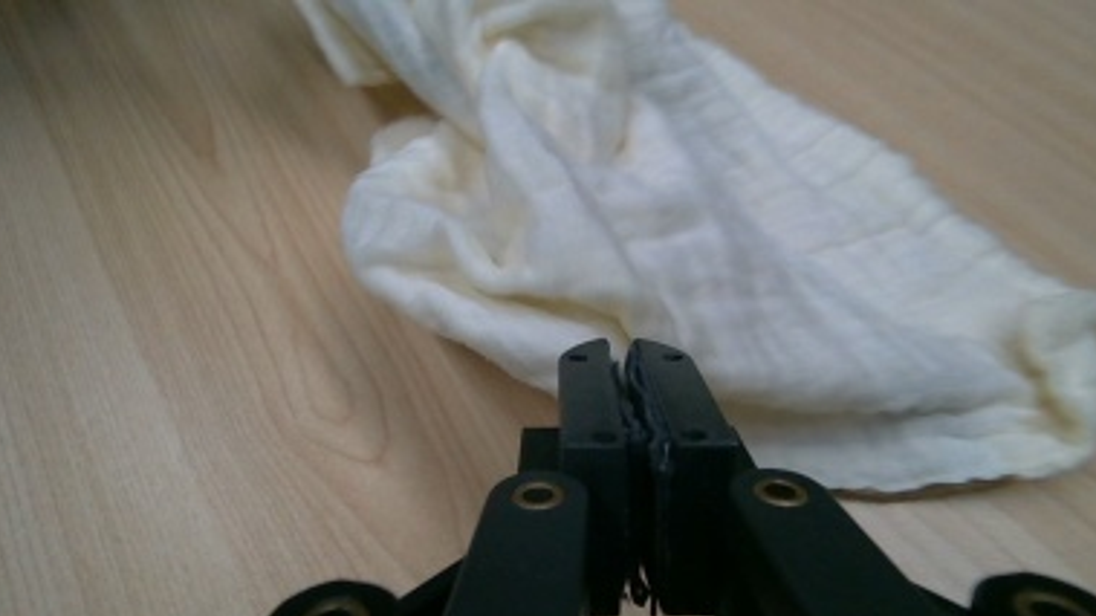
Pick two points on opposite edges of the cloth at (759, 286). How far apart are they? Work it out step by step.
True size ≈ 24.3 cm
Edges: (316, 35), (1073, 464)
Apparent size = √((1073 − 316)² + (464 − 35)²) = 870 px
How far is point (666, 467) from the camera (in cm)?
7.5
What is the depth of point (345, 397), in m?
0.152
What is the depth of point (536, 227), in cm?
12.2
